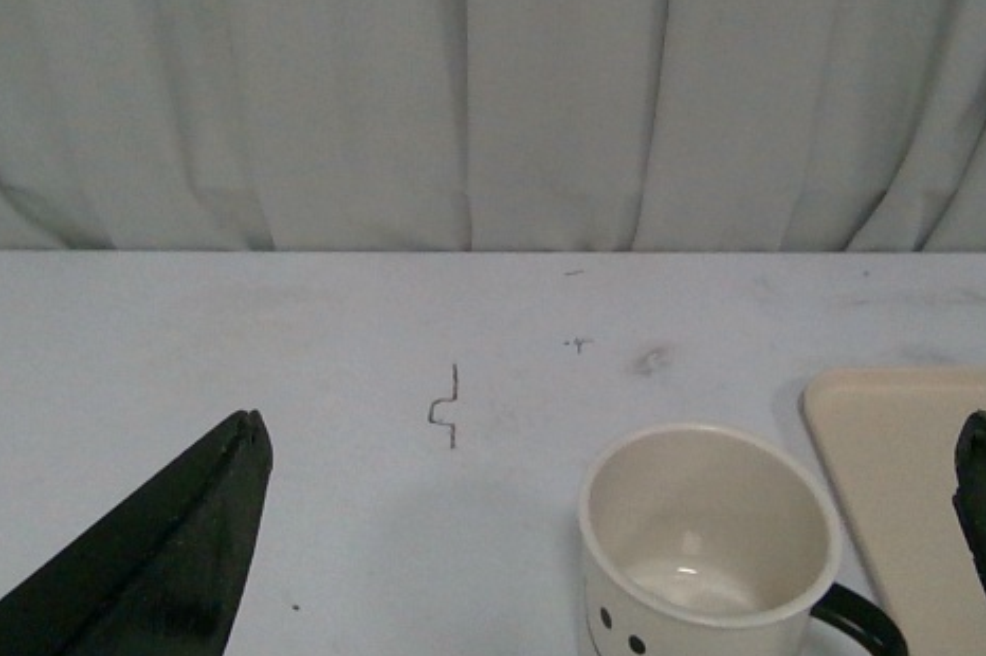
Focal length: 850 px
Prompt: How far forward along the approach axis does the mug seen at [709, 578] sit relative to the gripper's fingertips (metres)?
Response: 0.180 metres.

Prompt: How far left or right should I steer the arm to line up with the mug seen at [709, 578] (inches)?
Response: 3.1 inches to the right.

